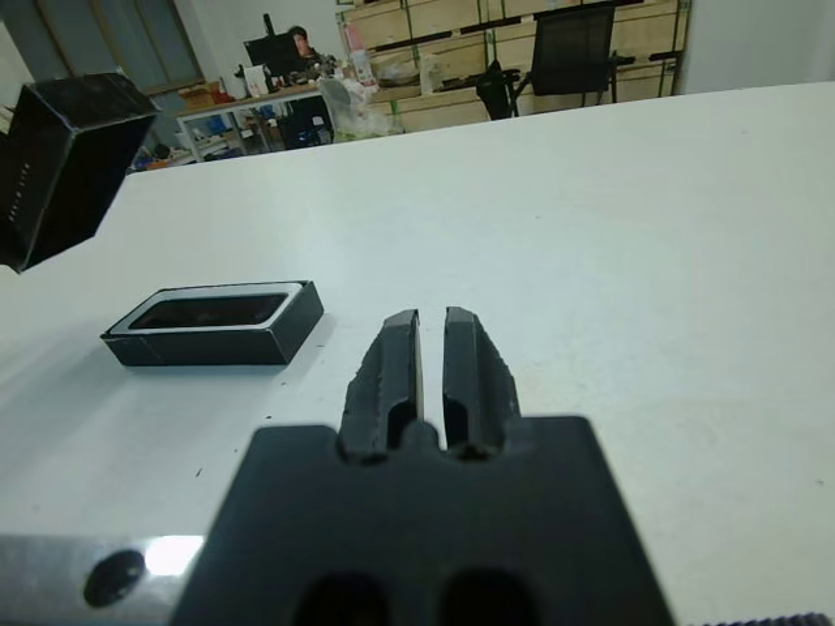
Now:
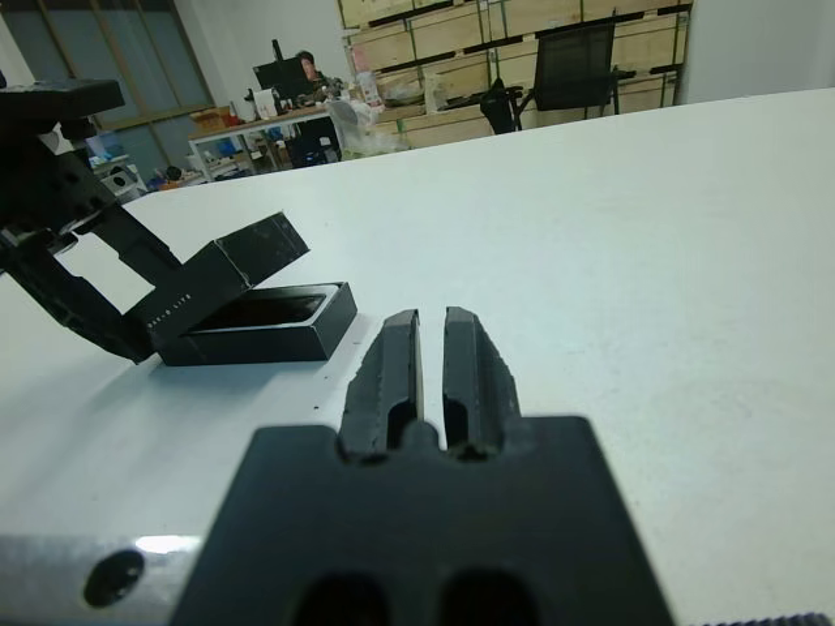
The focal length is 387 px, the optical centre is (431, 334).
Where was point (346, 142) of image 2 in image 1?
[338, 123]
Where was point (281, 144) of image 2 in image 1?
[272, 122]
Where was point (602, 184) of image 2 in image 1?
[590, 177]
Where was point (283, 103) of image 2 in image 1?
[275, 80]
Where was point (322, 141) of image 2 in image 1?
[315, 121]
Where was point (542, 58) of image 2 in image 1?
[540, 40]
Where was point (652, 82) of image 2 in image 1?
[652, 69]
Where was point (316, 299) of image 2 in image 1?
[276, 298]
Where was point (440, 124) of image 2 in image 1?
[435, 106]
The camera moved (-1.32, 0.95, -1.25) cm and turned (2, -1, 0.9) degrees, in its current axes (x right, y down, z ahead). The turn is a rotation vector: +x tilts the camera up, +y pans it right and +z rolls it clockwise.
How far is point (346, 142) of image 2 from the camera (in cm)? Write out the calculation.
Same point in image 1: (338, 123)
Lens distortion: small
Without the rotation = (338, 123) rotated by (-2, 1, -0.9) degrees = (344, 142)
Parallax in x = 344 - 346 = -2 px, too small to triangulate
Estimated depth ≈ 261.4 cm
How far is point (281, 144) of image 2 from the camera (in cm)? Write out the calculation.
Same point in image 1: (272, 122)
Lens distortion: small
Without the rotation = (272, 122) rotated by (-2, 1, -0.9) degrees = (279, 143)
Parallax in x = 279 - 281 = -2 px, too small to triangulate
Estimated depth ≈ 376.4 cm
